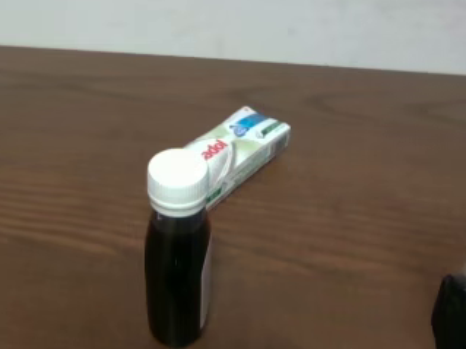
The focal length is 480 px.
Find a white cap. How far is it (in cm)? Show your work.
Position in the image: (176, 167)
Opposite edges: (178, 149), (178, 216)
Span in the image = 216 - 149 = 67 px
Real span ≈ 3.3 cm
Distance from the camera = focal length × real span / span in the image = 480 × 3.3 / 67 = 23.6 cm
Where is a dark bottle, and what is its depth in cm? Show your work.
Position in the image: (180, 225)
Opposite edges: (145, 247), (209, 249)
Span in the image = √((209 - 145)² + (249 - 247)²) = 64 px
Real span ≈ 3.4 cm
Distance from the camera = focal length × real span / span in the image = 480 × 3.4 / 64 = 25.5 cm
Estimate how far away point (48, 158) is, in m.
0.426
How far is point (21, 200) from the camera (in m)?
0.376
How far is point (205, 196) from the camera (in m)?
0.237
